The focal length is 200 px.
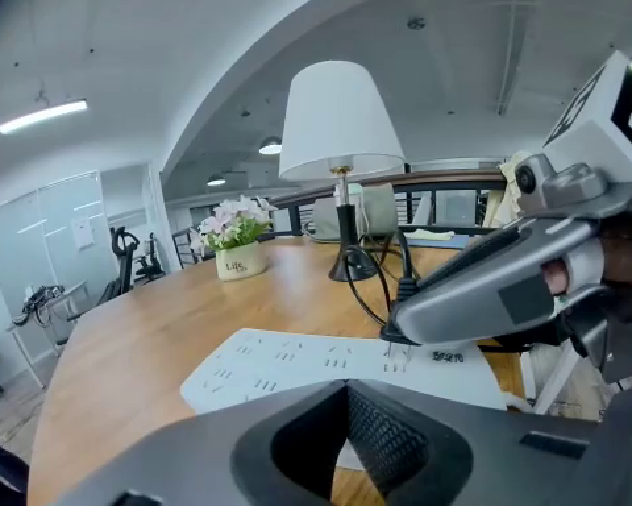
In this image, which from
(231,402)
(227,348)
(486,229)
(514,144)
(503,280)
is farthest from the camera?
(514,144)

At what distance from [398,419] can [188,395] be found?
0.485 feet

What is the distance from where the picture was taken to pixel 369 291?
29.7 centimetres

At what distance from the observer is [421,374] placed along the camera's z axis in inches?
4.19

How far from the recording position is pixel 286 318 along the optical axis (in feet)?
0.86

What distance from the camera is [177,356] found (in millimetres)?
213

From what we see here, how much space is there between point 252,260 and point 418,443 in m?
0.49

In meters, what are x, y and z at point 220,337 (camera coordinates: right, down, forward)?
(-0.128, 0.107, 0.240)

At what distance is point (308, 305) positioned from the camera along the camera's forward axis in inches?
11.38

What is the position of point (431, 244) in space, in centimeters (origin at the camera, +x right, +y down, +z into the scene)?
(32.0, -3.2, 50.2)

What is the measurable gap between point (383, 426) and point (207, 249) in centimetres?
49.6

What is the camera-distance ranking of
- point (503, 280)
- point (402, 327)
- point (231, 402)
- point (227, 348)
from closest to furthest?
point (503, 280)
point (402, 327)
point (231, 402)
point (227, 348)

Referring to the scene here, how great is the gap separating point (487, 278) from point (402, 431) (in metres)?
0.07

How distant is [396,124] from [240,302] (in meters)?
5.71

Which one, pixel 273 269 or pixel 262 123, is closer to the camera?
pixel 273 269

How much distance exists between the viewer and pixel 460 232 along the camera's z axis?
0.63 meters

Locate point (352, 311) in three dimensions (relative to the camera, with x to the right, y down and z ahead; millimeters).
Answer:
(46, 76, 247)

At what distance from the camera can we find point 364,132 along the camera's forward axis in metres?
0.24

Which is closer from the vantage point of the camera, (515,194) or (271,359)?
(271,359)

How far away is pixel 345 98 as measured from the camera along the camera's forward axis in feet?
0.82

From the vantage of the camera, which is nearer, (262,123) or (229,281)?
(229,281)

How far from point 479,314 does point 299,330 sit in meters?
0.20

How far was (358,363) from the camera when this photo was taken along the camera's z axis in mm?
122
